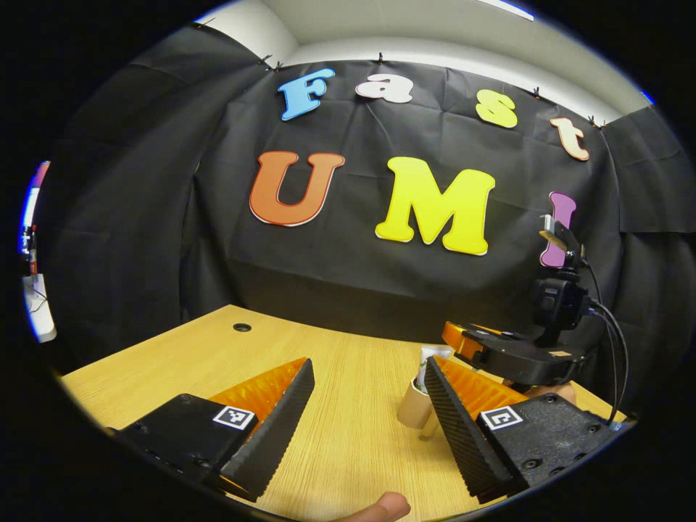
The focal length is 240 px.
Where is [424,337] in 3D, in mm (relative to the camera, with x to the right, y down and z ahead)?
(227, 263, 636)

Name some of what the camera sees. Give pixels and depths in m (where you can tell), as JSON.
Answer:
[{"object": "wooden desk", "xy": [349, 441], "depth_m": 0.233}, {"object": "cable", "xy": [612, 347]}, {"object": "white toothpaste tube", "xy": [420, 378]}, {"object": "beige cup", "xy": [413, 408], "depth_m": 0.277}]

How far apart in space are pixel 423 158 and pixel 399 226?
26.5cm

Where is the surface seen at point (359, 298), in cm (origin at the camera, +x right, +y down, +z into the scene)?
(3.3, 11.9, 64.4)

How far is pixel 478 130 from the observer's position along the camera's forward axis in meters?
0.60

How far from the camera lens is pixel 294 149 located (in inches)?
26.78

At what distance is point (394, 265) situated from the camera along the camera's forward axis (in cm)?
63.2

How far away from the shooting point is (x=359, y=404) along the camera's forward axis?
329 mm

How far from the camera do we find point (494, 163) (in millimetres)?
587

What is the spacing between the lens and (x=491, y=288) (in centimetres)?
59.0

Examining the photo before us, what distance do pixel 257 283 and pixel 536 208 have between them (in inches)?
37.09

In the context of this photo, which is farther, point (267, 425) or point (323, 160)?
point (323, 160)

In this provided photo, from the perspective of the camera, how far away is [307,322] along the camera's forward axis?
0.67 m

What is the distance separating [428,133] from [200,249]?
86.7 cm

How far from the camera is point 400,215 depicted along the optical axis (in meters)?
0.63

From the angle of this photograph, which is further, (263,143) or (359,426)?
(263,143)

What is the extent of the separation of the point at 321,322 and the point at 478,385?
0.61 metres
